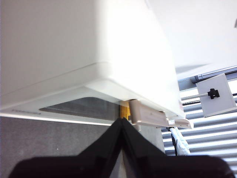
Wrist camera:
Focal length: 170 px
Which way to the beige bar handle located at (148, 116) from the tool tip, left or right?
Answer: right
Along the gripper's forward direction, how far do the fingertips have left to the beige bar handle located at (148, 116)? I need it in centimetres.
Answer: 8.6
